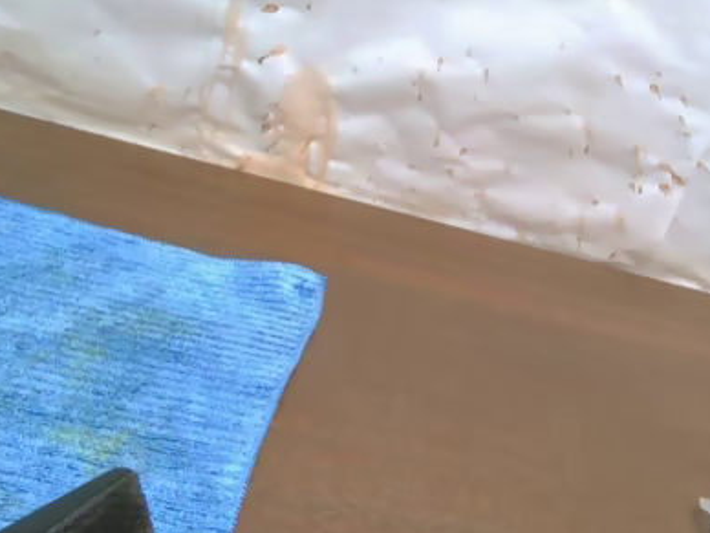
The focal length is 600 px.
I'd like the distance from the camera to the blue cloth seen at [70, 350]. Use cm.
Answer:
32.6
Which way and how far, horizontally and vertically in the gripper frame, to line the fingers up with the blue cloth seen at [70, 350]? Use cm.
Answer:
left 20.5, down 10.4
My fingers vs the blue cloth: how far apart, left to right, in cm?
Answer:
left 20.5
